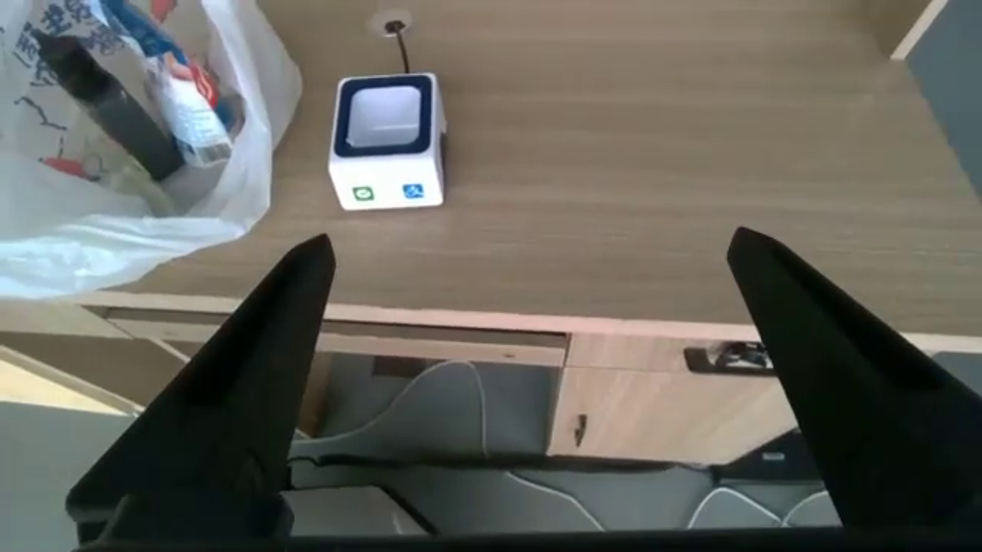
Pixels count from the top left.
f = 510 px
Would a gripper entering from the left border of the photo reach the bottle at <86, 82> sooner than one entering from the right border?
yes

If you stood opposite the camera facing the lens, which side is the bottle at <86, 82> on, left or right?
right

